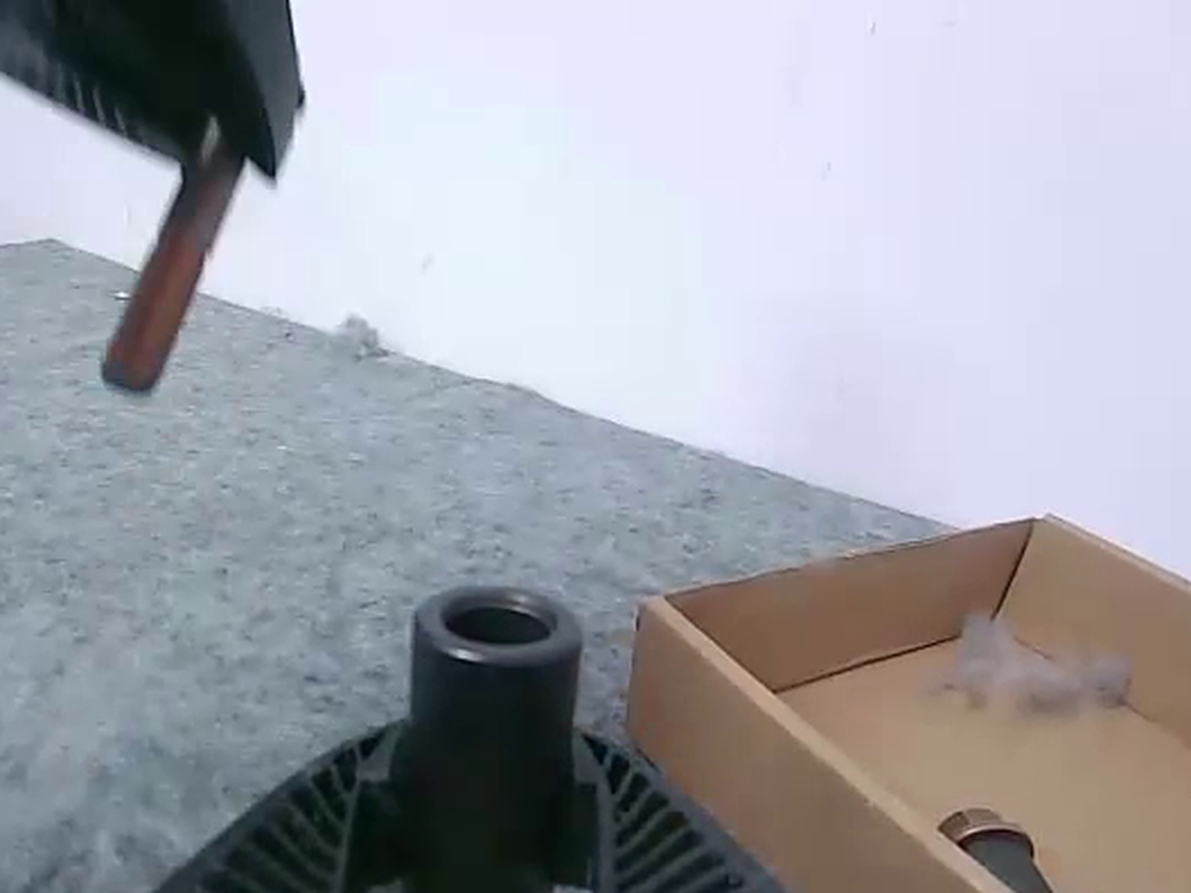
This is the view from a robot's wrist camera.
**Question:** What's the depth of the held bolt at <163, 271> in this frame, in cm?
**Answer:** Close to 16.3 centimeters.

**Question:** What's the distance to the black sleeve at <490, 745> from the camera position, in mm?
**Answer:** Somewhere near 110 millimeters.

